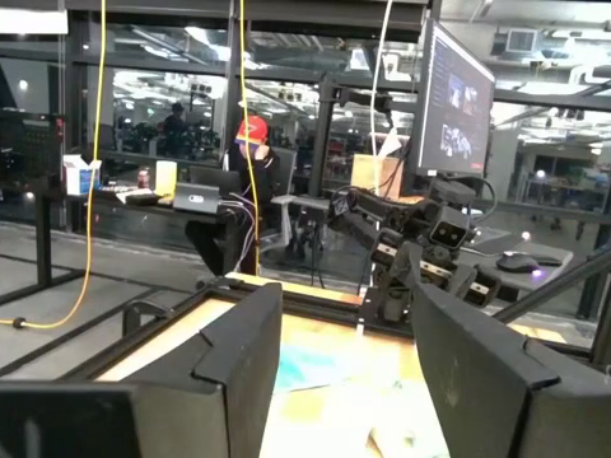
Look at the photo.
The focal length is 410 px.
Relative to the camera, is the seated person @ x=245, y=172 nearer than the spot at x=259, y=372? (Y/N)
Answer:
N
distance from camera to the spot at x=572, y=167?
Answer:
approximately 323 cm
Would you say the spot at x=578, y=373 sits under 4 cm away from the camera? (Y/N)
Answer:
N
